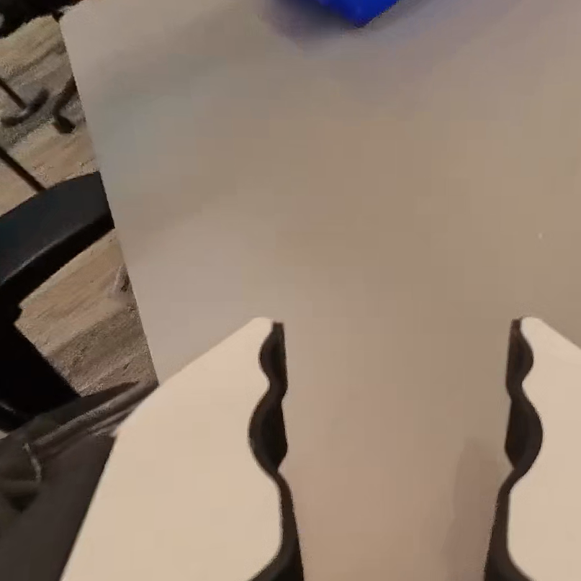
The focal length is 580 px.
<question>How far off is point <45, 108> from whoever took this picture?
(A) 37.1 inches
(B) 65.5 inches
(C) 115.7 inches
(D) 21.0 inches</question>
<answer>(C) 115.7 inches</answer>
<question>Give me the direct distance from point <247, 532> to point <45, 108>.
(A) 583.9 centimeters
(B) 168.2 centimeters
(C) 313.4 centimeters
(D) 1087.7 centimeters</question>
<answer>(C) 313.4 centimeters</answer>
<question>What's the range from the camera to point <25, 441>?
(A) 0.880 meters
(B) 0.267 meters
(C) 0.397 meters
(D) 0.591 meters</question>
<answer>(C) 0.397 meters</answer>
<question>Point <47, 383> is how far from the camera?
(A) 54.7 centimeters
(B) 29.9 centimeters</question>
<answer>(A) 54.7 centimeters</answer>
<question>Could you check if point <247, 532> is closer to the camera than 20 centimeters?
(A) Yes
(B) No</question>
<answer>(A) Yes</answer>
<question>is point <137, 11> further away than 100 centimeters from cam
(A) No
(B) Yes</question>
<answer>(A) No</answer>
